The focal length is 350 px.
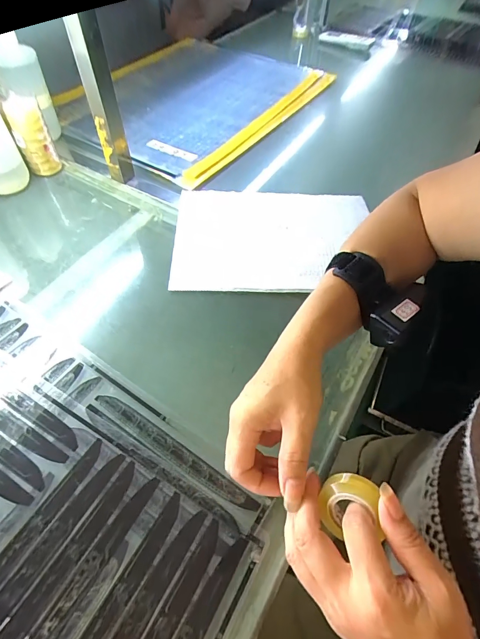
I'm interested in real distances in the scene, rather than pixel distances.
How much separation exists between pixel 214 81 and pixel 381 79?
868 millimetres

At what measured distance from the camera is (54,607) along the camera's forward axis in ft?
0.893

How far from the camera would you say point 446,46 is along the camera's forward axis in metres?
1.250

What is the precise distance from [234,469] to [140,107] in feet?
2.616

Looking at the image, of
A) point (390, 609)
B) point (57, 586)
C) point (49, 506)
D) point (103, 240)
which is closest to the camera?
point (390, 609)

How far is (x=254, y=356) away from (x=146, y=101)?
0.707 metres

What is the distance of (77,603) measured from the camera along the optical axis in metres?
0.274

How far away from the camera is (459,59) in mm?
1219

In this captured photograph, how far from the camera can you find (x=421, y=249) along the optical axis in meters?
0.322

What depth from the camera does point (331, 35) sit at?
1.040 meters

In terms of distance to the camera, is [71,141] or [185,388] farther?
[71,141]

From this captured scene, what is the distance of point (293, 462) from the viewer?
25.4 centimetres

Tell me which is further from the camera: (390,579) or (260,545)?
(260,545)

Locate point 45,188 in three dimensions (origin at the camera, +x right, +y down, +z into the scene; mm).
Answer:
(-336, -227, 597)

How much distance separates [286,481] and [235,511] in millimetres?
92

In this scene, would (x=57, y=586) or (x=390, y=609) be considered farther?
(x=57, y=586)

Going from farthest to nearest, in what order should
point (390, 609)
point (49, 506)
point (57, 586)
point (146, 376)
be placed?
point (146, 376), point (49, 506), point (57, 586), point (390, 609)

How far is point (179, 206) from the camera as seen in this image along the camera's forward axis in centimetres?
56.3

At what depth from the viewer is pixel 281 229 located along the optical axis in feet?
1.799

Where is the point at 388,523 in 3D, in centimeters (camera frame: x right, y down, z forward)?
(9.7, 13.3, 22.5)

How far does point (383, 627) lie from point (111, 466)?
24.8cm

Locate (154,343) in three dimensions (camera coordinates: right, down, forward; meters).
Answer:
(-0.102, 0.028, 0.410)

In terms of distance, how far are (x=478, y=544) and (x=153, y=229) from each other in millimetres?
514
